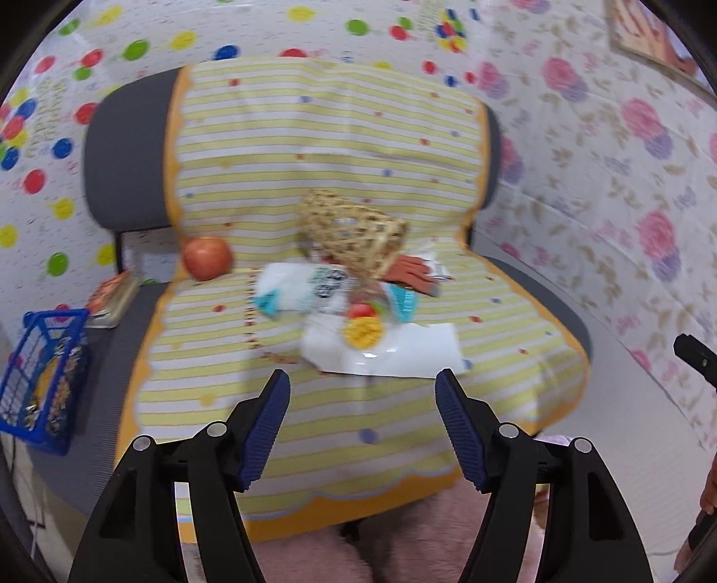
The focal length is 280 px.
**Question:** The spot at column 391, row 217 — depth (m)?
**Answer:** 0.313 metres.

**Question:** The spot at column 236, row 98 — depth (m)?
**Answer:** 0.290 metres.

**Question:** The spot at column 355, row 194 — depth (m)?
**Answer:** 0.431 metres.

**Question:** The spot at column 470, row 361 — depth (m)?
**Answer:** 0.286 metres.

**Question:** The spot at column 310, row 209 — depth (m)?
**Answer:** 0.335 metres.

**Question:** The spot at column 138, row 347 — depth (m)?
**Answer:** 0.242 metres.

